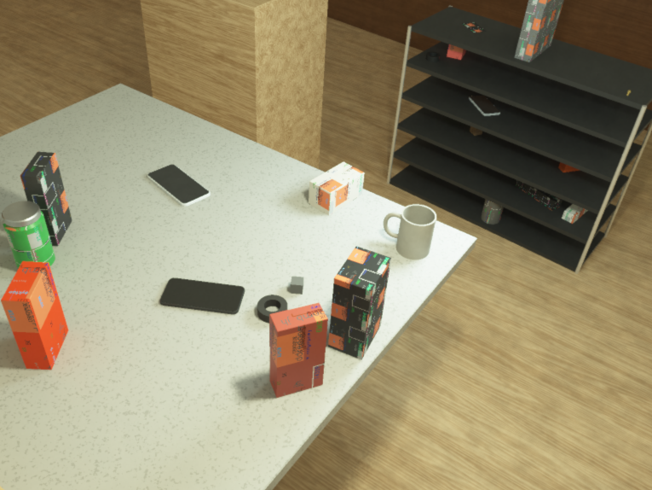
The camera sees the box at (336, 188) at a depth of 1.46 m.
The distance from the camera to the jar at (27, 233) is 1.23 m.
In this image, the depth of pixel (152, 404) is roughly 1.07 m.
